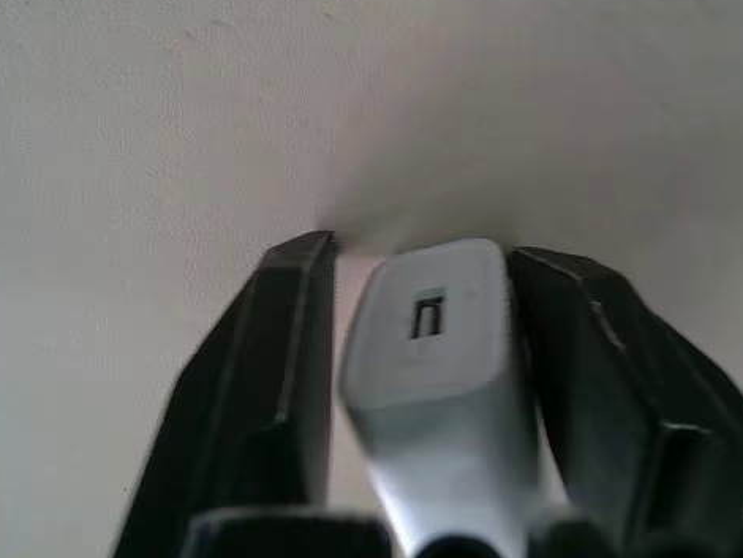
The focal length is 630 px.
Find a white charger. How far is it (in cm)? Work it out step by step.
Location: (435, 370)
Endpoints: (354, 430), (533, 392)
Span in pixels = √((533 − 354)² + (430 − 392)²) = 183 px
Physical span ≈ 2.5 cm
Distance = focal length × physical span ÷ span in pixels = 630 × 2.5 ÷ 183 = 8.6 cm
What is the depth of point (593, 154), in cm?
9.4
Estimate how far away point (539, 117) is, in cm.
9.3
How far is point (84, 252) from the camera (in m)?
0.109
